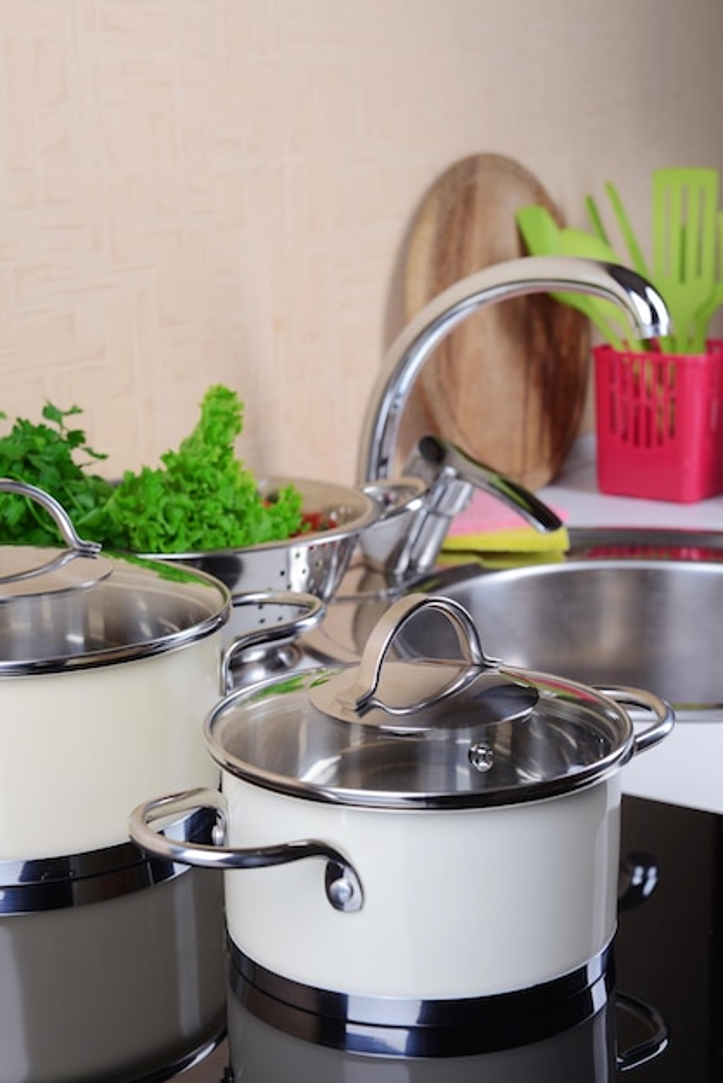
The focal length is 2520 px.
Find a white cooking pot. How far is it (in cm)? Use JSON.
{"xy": [417, 824], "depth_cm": 110.7}
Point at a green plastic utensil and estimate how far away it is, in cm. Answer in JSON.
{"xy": [556, 246], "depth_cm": 231.5}
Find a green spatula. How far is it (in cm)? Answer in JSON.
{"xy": [684, 246], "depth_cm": 245.0}
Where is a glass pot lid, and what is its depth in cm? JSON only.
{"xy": [421, 727], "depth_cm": 115.5}
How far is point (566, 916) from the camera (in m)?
1.15
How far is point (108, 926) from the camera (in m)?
1.29
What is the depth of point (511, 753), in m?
1.18
